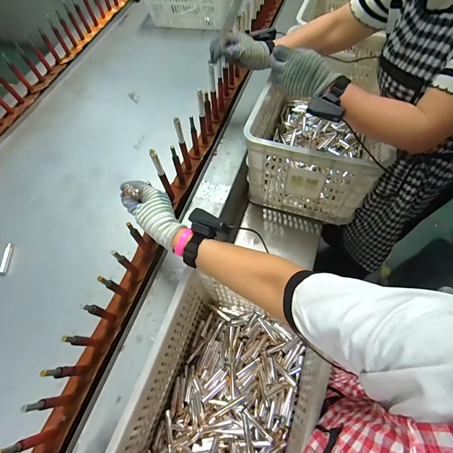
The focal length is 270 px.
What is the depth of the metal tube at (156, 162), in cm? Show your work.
Edges: (150, 148), (162, 175)
Actual size ≈ 6.3 cm
Apparent size = sqrt((162 - 150)^2 + (175 - 148)^2) = 30 px
Depth = focal length * actual size / apparent size = 270 * 6.3 / 30 = 56.7 cm
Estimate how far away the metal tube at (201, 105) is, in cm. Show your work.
Edges: (200, 89), (202, 117)
Actual size ≈ 7.0 cm
Apparent size = sqrt((202 - 200)^2 + (117 - 89)^2) = 28 px
Depth = focal length * actual size / apparent size = 270 * 7.0 / 28 = 67.5 cm
